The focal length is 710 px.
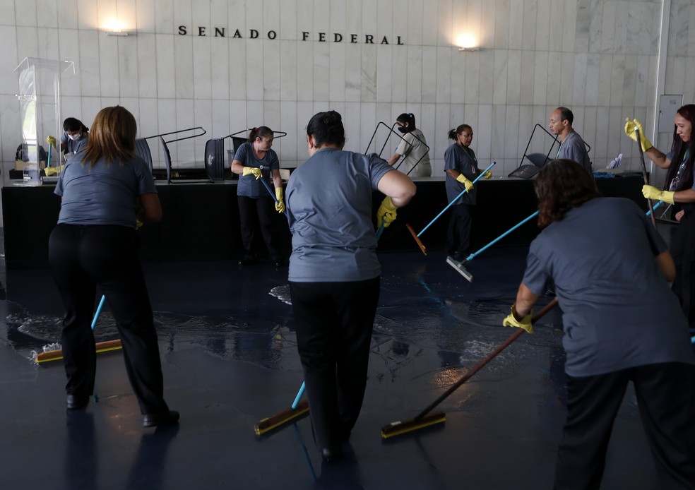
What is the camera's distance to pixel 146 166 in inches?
146

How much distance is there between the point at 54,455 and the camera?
3.34 meters

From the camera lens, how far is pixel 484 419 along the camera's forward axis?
3.81m

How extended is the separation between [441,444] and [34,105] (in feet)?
20.0

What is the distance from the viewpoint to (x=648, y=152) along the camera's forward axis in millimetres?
5801

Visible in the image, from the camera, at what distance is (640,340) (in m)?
2.39

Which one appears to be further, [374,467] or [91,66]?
[91,66]

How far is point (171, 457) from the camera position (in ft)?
11.0

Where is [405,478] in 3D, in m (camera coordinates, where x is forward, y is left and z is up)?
(3.17, -0.26, -1.04)

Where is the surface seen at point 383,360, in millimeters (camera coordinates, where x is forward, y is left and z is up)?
(4762, -240, -776)

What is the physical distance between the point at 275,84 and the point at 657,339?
9.35 meters

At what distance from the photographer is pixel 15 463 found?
3250 millimetres

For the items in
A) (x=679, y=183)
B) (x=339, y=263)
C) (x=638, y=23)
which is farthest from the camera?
(x=638, y=23)

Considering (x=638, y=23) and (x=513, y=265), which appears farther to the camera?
(x=638, y=23)

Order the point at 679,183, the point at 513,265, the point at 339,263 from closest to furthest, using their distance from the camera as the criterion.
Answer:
the point at 339,263 → the point at 679,183 → the point at 513,265

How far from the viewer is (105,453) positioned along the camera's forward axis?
3375 mm

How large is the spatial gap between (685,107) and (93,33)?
8.16m

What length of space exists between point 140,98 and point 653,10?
908 centimetres

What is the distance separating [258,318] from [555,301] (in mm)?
3140

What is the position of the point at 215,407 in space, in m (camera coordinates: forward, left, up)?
(3.95, 0.74, -0.90)

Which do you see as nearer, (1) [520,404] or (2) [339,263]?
(2) [339,263]

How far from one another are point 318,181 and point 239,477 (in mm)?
1368

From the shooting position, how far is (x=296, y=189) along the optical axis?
127 inches
